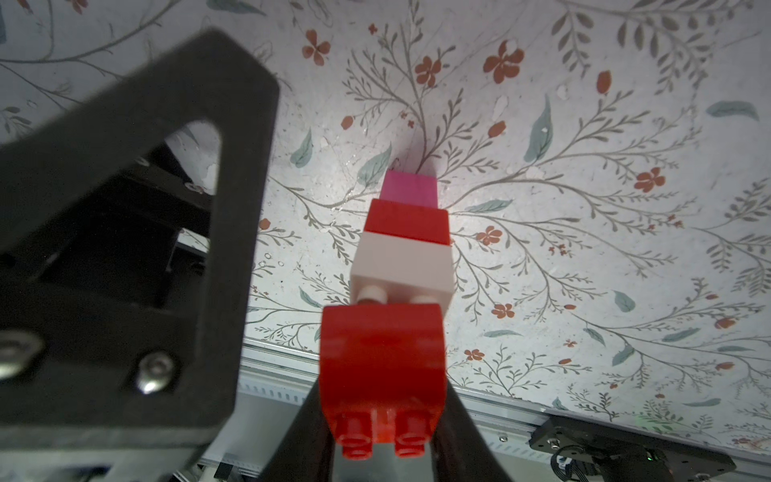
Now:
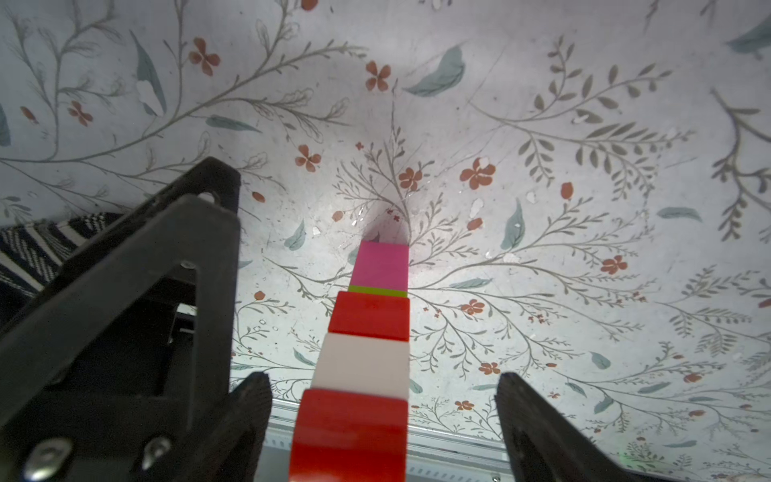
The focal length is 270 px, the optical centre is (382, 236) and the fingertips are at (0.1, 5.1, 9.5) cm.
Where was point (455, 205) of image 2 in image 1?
[476, 104]
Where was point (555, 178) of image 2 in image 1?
[591, 66]
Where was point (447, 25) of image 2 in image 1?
out of view
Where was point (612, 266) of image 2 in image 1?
[647, 181]
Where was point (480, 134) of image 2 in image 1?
[509, 8]
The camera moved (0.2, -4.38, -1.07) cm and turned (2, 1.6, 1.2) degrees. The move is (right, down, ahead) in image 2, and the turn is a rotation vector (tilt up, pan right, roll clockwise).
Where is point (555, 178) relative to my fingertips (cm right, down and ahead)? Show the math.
Same point in image 1: (591, 66)
Lens distortion: small
Corrected for the turn = (591, 66) rotated by (-2, -1.6, -1.2) degrees = (572, 78)
Parallax in y = 78 − 178 = -100 px
Pixels from centre = 78 − 236 = -158 px
Depth = (focal length × move down − pixels from centre × move ahead) / parallax = (270 × (-4.38) − (-158) × (-1.07)) / (-100) = (-1182.6 − 169.06) / (-100) = -1351.66 / (-100) = 13.5 cm
Right of the camera ≈ 8.7 cm
Down from the camera ≈ -2.7 cm
From the fingertips = (right, down, depth) − fingertips = (8.7, -2.7, 13.5) − (0.1, 5.1, 9.5) = (8.6, -7.8, 4.0) cm
Between the fingers? no
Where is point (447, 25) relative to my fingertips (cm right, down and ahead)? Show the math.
Same point in image 1: out of view, so can't triangulate
Depth by eye ≈ 11.4 cm
Right of the camera ≈ 2.8 cm
Down from the camera ≈ -8.3 cm
From the fingertips = (right, down, depth) − fingertips = (2.8, -8.3, 11.4) − (0.1, 5.1, 9.5) = (2.7, -13.4, 1.9) cm
Between the fingers? no
